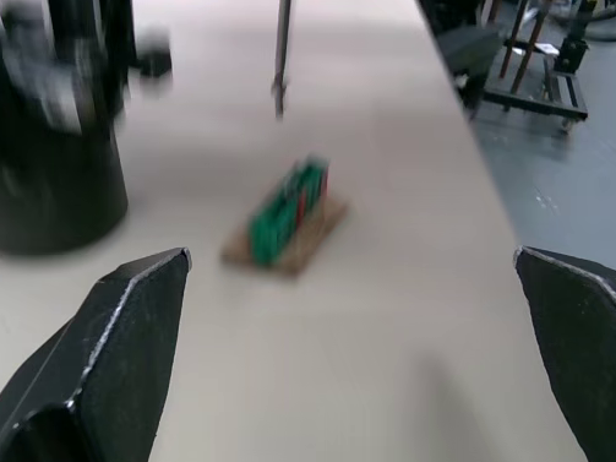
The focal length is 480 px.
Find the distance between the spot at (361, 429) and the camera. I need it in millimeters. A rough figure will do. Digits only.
110
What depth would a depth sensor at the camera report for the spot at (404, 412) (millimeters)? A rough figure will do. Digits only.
114
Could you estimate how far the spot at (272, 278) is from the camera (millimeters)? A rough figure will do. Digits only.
151
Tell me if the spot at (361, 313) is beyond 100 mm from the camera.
yes
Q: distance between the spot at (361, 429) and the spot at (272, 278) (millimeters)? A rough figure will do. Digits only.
56
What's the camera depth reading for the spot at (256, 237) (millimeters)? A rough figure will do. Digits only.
155
